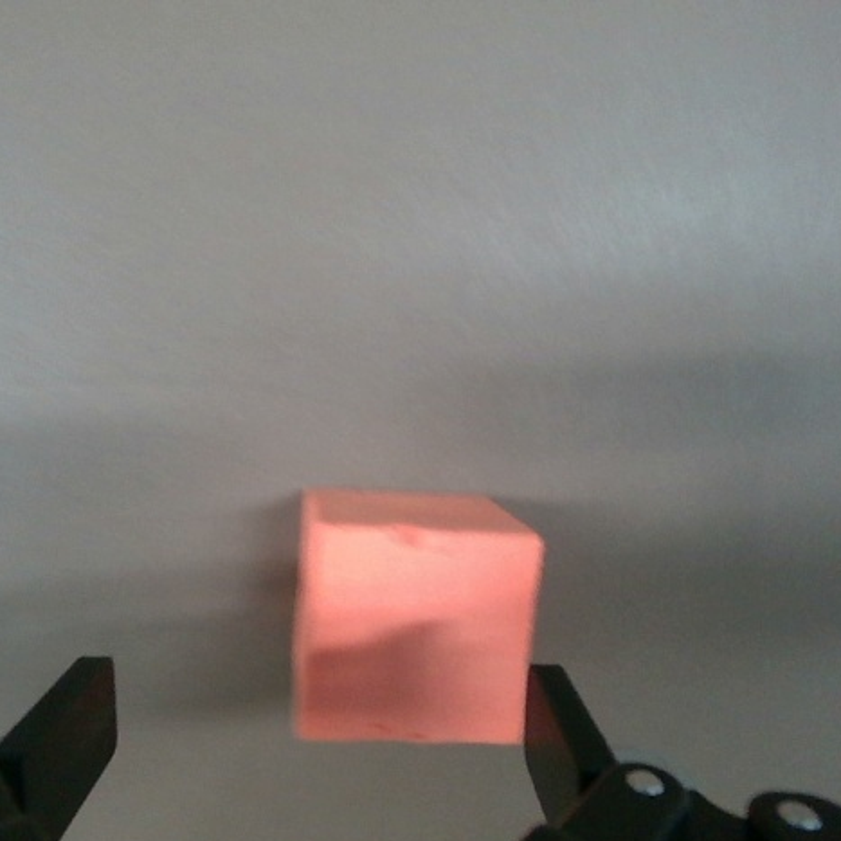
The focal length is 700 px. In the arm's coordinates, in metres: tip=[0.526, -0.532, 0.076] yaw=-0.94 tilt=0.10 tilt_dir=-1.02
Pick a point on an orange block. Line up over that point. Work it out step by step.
Orange block: pixel (415, 618)
Spot straight below the gripper: (319, 667)
Offset right in the picture ≈ 0.026 m
Offset up in the picture ≈ 0.013 m
Picture right, in the arm's axes = (cos(yaw), sin(yaw)) = (cos(-0.94), sin(-0.94)) = (0.590, -0.808)
Picture up, in the arm's axes = (-sin(yaw), cos(yaw)) = (0.808, 0.590)
Move = offset right * picture right + offset up * picture up = 0.026 * (0.590, -0.808) + 0.013 * (0.808, 0.590) = (0.026, -0.013) m
Target = tip + move = (0.526, -0.532) + (0.026, -0.013) = (0.552, -0.545) m
Length of the move = sqrt(0.026^2 + (-0.013)^2) = 0.029 m
Lined up before moving (within 0.02 m)? 0.029 >= 0.02, so no
